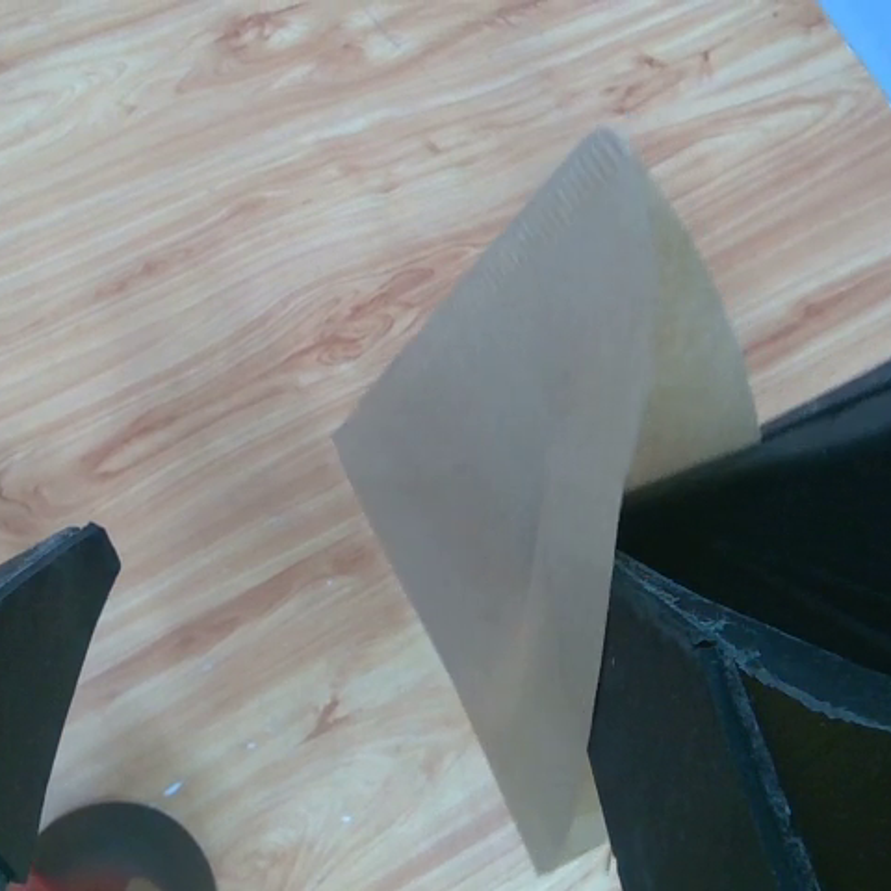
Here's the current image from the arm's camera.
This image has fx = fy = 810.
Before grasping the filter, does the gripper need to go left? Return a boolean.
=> false
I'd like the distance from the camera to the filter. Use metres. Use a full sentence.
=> The z-distance from the camera to the filter is 0.142 m.
